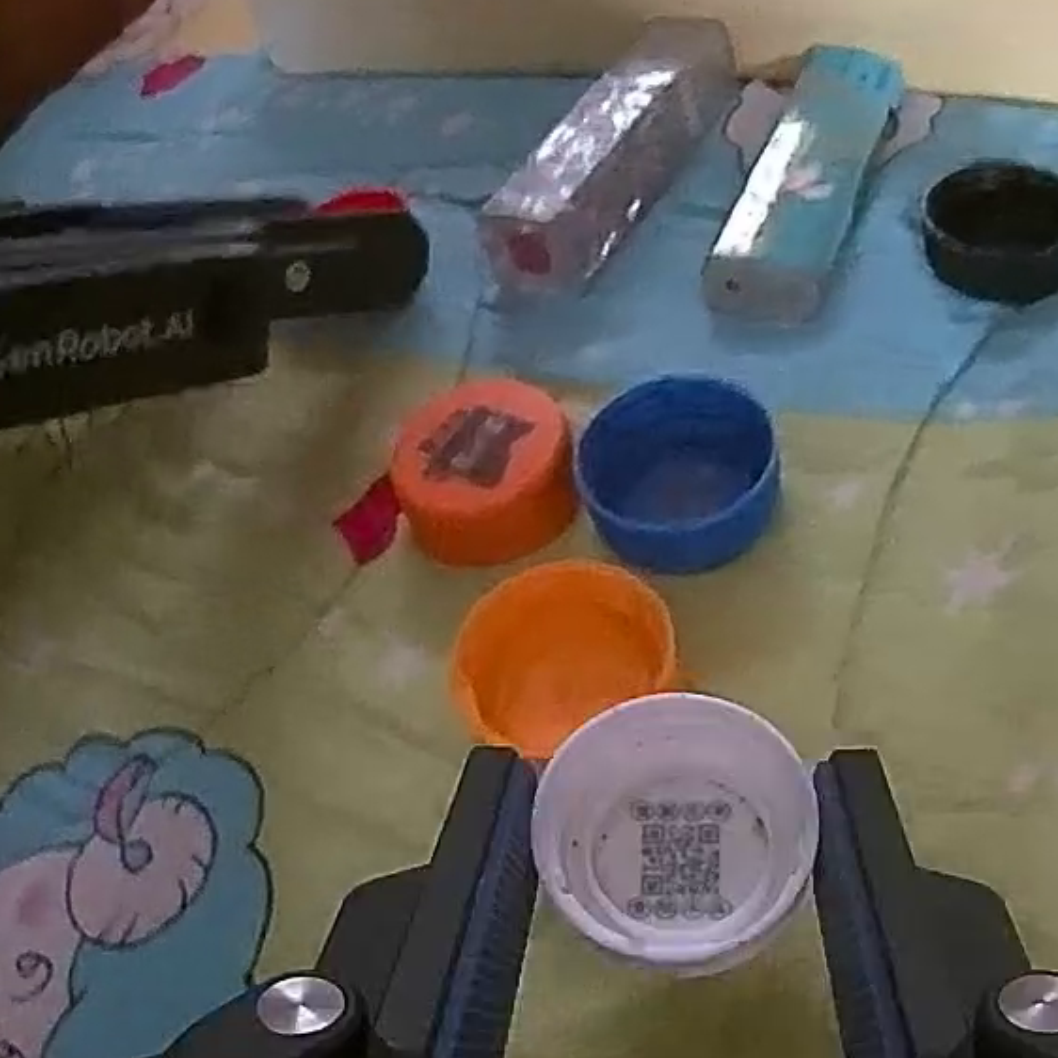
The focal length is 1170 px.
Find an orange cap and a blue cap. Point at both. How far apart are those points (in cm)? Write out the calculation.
Orange cap: at (479, 462), depth ≈ 18.0 cm
Blue cap: at (678, 462), depth ≈ 18.4 cm
Gap across the image ≈ 3.1 cm
Depth gap = 18.4 - 18.0 = 0.4 cm
Distance = √(gap across the image² + depth gap²) = √(3.1² + 0.4²) = 3.1 cm
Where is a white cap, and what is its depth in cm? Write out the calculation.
Pixel: (678, 819)
Opposite edges: (634, 959), (713, 700)
Apparent span = √((713 - 634)² + (959 - 700)²) = 271 px
Physical span ≈ 2.8 cm
Depth = focal length × physical span / apparent span = 1170 × 2.8 / 271 = 12.1 cm
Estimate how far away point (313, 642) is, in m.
0.177
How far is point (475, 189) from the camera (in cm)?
25.6
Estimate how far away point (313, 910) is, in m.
0.145
